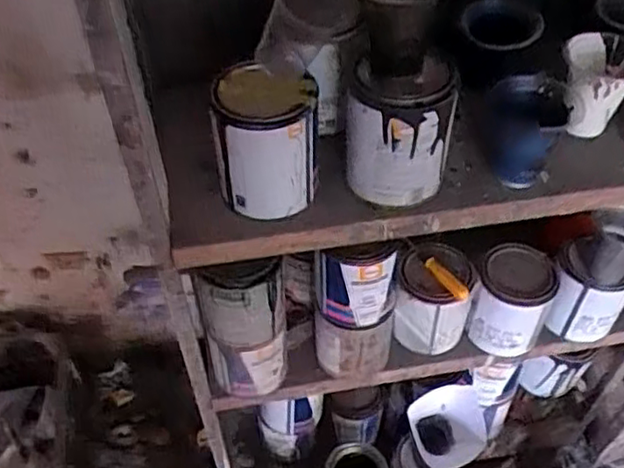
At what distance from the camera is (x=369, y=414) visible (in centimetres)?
119.8

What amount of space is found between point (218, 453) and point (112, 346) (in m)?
0.404

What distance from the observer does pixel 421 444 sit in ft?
3.466

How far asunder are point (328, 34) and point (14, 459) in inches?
39.84

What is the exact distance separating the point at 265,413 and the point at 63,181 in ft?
1.657

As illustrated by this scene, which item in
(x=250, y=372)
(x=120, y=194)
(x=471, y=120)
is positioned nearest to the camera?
(x=471, y=120)

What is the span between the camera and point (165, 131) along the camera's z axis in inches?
35.17

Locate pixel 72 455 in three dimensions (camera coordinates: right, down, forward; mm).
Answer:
(-489, 452, 1324)

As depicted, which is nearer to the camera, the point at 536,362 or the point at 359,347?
the point at 359,347

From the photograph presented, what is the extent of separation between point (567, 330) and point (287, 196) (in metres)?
0.546

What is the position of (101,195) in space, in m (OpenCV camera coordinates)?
(-0.335, -0.062, 1.033)

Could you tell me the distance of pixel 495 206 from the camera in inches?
29.35

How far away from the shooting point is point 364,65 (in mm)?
666

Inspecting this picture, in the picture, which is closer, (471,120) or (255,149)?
(255,149)

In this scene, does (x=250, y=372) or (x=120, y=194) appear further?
(x=120, y=194)

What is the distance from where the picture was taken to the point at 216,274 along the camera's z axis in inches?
29.71

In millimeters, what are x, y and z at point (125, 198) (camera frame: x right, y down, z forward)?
(-298, -57, 1041)

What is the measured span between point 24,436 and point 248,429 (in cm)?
44.9

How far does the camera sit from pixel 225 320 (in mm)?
800

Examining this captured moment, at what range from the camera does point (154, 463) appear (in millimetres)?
1375

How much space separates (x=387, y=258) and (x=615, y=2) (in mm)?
405

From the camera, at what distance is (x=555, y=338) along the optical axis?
1025 mm

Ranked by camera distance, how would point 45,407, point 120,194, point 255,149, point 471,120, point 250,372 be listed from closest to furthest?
point 255,149 < point 471,120 < point 250,372 < point 120,194 < point 45,407
